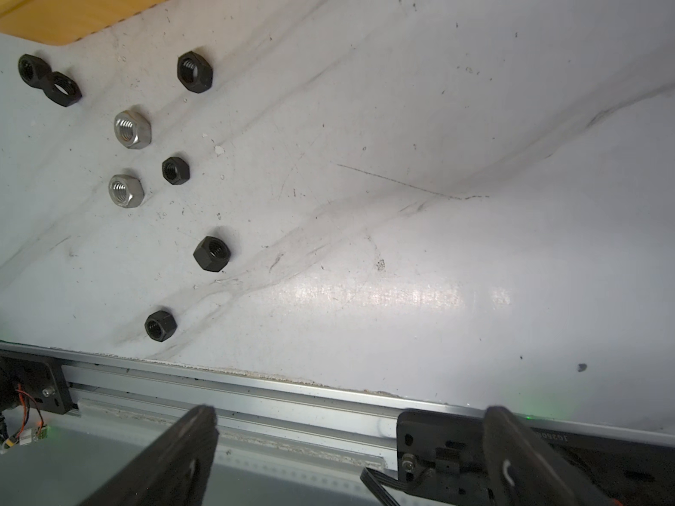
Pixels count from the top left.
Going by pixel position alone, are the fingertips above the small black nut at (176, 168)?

No.

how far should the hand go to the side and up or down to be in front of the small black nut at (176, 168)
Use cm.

Roughly 13.7 cm left and 4.6 cm up.

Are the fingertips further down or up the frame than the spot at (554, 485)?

The fingertips are further up in the frame.

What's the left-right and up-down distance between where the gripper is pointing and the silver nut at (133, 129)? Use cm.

About 17.0 cm left and 7.1 cm up.

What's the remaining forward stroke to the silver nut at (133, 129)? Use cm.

17.6 cm forward.

